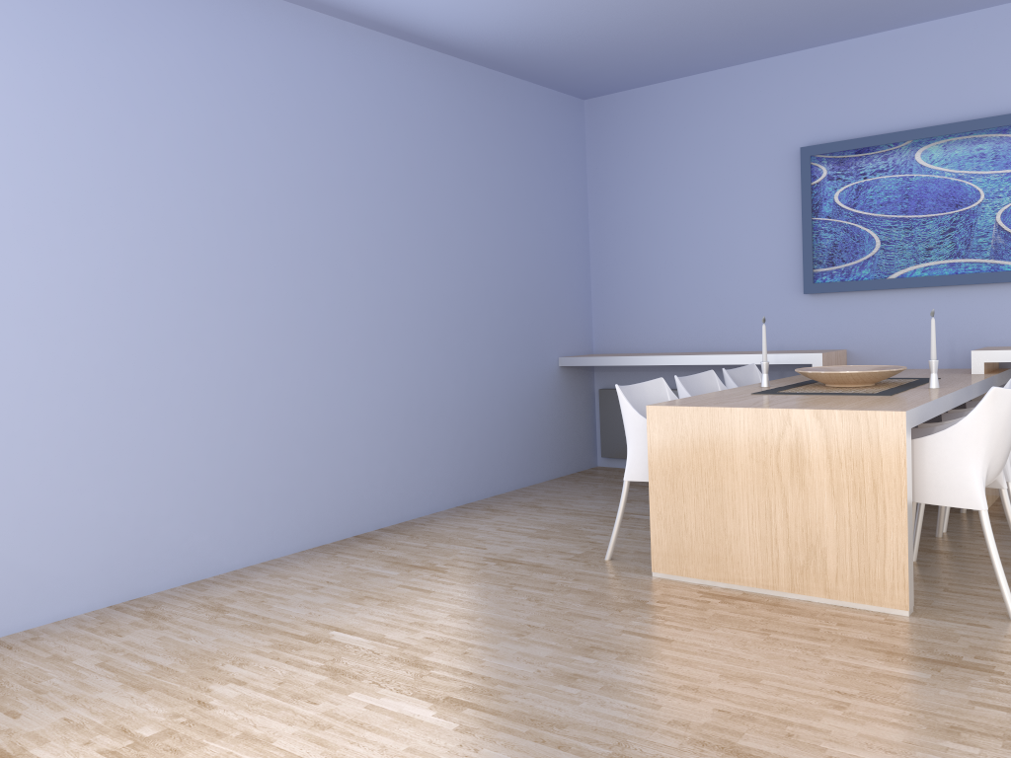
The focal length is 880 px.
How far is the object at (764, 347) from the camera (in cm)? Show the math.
Endpoints: (765, 318), (765, 387)
Actual size ≈ 34.0 cm
Size in pixels = 387 − 318 = 69 px
Depth = focal length × actual size ÷ size in pixels = 880 × 34.0 ÷ 69 = 433.6 cm
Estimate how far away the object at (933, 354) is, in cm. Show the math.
Endpoints: (934, 310), (933, 389)
Actual size ≈ 34.6 cm
Size in pixels = √((934 − 933)² + (389 − 310)²) = 79 px
Depth = focal length × actual size ÷ size in pixels = 880 × 34.6 ÷ 79 = 385.4 cm
